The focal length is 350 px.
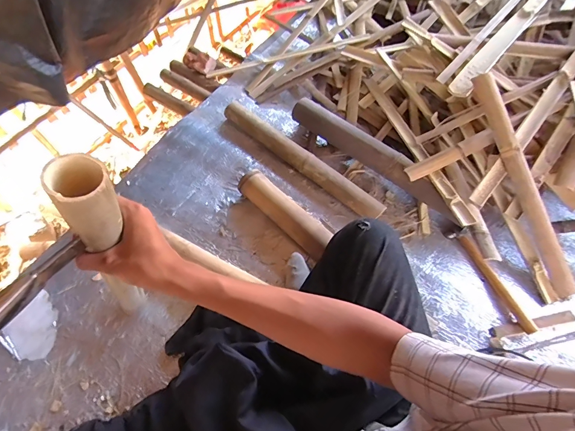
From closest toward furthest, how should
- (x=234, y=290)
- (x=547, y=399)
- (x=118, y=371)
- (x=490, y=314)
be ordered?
1. (x=547, y=399)
2. (x=234, y=290)
3. (x=118, y=371)
4. (x=490, y=314)

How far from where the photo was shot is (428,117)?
91.9 cm

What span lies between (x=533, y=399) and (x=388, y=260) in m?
0.349

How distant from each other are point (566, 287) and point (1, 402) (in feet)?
3.868

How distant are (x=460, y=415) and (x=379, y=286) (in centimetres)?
29.5

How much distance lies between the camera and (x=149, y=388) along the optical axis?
0.677 m

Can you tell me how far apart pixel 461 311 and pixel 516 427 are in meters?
0.540

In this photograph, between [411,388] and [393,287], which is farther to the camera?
[393,287]

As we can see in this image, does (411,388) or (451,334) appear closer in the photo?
(411,388)

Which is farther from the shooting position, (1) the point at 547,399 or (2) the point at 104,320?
(2) the point at 104,320

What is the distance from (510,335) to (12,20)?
1.371 m

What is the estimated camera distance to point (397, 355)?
1.260ft

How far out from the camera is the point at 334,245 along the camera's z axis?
642mm

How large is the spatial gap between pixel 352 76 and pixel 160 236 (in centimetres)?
84.7

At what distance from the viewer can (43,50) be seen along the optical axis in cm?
94.5

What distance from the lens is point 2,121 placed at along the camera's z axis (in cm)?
115.4

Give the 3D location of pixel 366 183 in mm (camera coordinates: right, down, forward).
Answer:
(210, -85, 953)

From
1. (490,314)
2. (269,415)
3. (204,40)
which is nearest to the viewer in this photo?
(269,415)

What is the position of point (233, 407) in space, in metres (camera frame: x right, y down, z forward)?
(-0.075, 0.265, 0.480)

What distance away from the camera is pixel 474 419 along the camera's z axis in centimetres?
30.2

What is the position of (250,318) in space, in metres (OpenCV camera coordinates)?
(-0.045, 0.121, 0.412)

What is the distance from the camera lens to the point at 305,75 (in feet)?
3.711

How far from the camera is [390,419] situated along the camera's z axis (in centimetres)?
52.9
